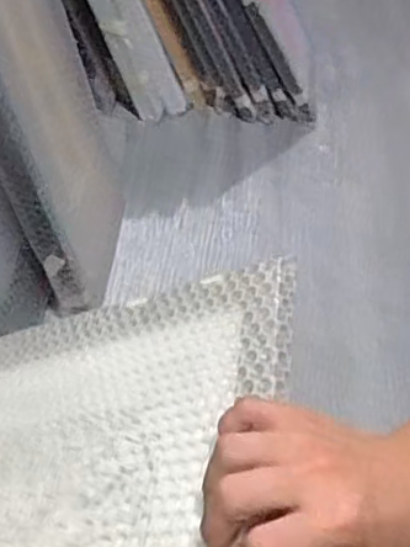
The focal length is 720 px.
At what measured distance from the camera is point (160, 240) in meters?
0.956

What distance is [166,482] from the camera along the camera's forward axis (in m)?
0.461

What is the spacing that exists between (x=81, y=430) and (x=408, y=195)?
0.773 metres

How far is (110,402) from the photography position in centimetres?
53.0

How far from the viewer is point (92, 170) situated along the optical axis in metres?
0.865

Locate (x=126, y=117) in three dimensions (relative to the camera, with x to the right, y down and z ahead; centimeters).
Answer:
(-12.5, -24.8, 112.8)

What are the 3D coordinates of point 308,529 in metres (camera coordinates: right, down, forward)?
(0.046, 0.114, 0.367)

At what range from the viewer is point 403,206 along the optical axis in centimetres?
113.1

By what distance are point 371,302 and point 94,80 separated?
20.09 inches

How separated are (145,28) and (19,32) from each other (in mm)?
379

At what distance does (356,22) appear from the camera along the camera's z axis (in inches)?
55.17

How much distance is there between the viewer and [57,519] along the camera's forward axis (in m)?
0.497

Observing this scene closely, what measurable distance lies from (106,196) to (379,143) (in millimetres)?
508

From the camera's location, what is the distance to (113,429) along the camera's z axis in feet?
1.687

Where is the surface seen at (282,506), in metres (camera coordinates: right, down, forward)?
(0.035, 0.108, 0.378)

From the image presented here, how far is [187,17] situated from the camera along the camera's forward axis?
1003 mm

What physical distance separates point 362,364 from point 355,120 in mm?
474

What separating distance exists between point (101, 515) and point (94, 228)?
0.454m

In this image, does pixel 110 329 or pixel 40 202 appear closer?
pixel 110 329
